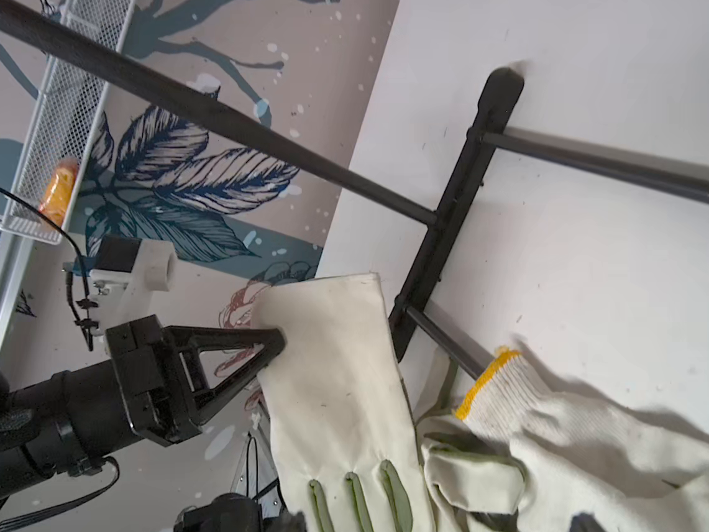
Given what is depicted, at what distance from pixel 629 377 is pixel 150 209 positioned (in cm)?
65.8

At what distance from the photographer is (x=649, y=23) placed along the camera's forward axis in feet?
0.994

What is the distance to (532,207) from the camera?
359 mm

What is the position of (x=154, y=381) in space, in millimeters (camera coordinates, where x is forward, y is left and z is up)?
(284, 120, -69)

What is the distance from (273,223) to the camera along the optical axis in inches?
29.90

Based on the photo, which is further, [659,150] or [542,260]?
[542,260]

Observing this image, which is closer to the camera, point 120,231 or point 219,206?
point 120,231

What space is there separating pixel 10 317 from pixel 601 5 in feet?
2.461

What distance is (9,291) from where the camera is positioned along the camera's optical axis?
0.610 metres

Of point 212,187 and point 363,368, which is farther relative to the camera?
point 212,187

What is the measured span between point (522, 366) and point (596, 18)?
29.3 centimetres

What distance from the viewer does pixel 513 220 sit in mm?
374

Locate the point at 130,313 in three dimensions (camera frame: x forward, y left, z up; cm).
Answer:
(33.3, 15.5, -3.3)

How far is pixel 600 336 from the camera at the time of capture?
273 mm

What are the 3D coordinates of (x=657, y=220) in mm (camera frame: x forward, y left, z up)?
(258, -210, 30)

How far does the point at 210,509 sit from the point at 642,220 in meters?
0.496

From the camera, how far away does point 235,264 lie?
0.747 meters

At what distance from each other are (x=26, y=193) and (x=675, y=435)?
662mm

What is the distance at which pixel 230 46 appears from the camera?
0.689 meters

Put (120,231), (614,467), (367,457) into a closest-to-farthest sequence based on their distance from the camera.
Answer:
(614,467) → (367,457) → (120,231)

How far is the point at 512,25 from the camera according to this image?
1.466 ft

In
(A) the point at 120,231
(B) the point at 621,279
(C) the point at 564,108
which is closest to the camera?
(B) the point at 621,279

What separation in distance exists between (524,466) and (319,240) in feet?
1.929
